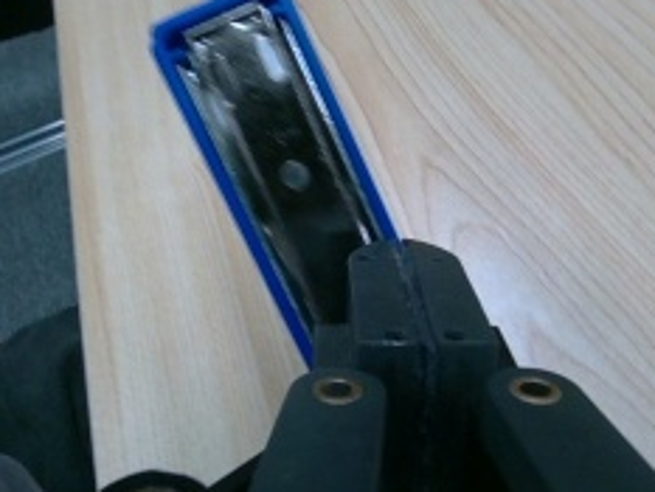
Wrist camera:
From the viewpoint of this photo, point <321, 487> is 5.7 cm away.
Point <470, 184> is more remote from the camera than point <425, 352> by 12.0 cm.
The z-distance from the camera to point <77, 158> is 25.4 cm.
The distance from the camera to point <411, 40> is 25.0 cm.
